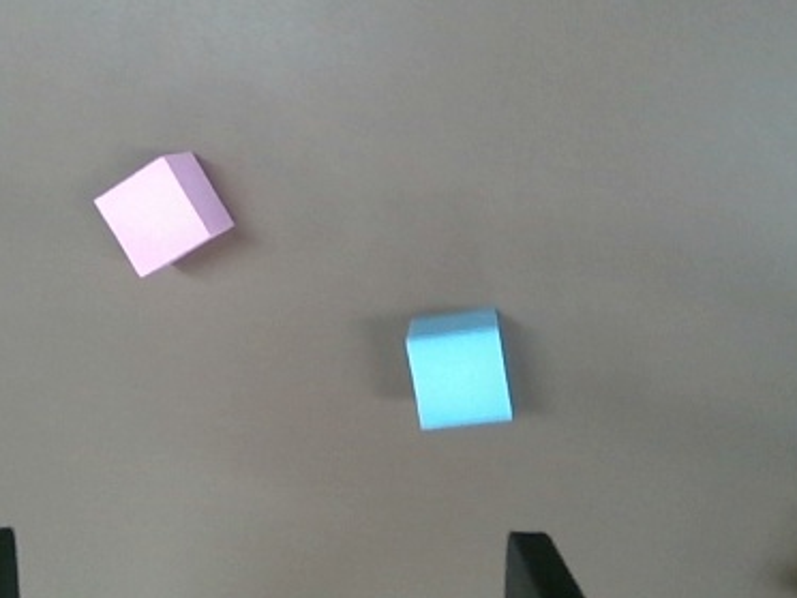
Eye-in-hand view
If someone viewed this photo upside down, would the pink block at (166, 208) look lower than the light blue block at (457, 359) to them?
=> yes
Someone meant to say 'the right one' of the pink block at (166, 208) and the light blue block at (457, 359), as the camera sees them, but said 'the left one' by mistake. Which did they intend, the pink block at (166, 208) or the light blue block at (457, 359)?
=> the light blue block
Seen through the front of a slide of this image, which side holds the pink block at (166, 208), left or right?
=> left
